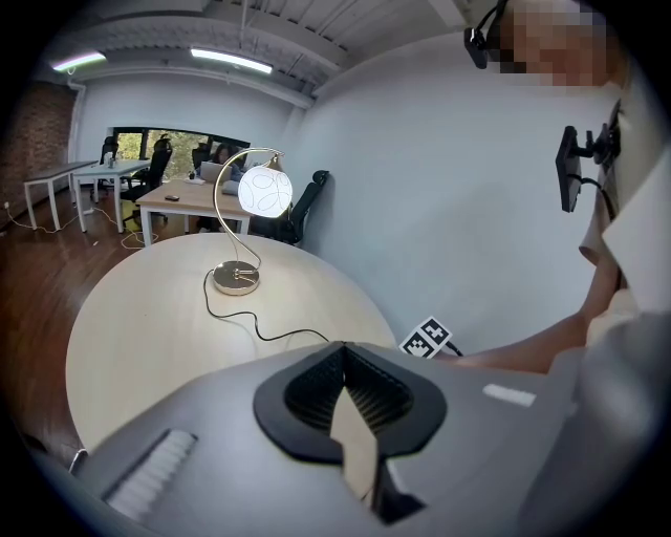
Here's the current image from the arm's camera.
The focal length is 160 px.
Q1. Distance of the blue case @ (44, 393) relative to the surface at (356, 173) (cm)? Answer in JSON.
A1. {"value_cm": null}

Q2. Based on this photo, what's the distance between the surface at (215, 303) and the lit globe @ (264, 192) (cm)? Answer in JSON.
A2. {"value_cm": 32.3}

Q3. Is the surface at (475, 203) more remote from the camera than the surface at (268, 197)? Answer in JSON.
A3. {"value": true}

